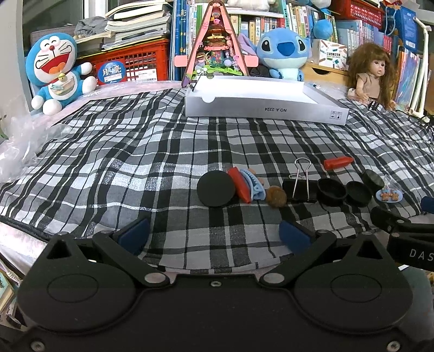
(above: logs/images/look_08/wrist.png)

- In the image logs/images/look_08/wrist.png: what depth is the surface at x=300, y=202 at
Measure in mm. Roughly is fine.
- 172 millimeters
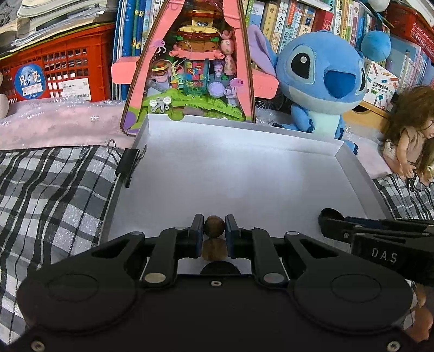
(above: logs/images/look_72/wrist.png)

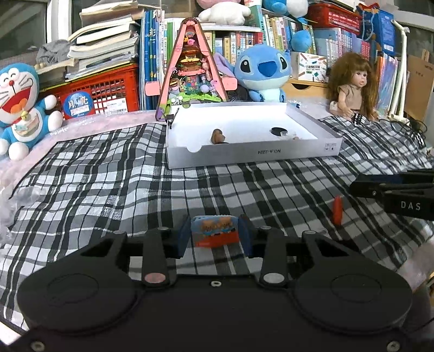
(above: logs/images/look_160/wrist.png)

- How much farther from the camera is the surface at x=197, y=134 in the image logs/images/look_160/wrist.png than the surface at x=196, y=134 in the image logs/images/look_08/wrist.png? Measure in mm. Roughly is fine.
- 99 millimeters
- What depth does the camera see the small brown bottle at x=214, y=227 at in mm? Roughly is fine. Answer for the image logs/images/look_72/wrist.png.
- 148 millimeters
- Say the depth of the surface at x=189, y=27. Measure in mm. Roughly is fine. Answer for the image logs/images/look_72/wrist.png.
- 182 millimeters
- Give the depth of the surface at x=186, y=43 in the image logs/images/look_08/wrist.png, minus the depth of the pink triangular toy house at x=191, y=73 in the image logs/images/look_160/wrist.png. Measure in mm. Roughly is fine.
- 86 millimeters
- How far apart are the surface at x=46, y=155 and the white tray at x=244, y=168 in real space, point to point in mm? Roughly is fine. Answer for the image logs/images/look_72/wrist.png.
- 248 millimeters
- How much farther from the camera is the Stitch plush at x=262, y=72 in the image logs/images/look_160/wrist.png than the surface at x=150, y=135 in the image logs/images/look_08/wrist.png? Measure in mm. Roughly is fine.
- 166 millimeters
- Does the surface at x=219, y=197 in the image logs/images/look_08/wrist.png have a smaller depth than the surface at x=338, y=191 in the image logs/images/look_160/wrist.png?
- yes
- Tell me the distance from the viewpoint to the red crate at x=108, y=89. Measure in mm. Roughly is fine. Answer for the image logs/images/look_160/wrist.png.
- 467 millimeters
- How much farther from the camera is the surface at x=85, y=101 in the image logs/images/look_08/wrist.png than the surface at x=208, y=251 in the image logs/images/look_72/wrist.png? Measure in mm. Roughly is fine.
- 300 millimeters
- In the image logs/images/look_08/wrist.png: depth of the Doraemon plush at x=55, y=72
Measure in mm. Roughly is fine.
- 369 millimeters
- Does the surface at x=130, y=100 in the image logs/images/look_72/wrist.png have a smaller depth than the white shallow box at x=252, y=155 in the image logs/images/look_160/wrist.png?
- yes
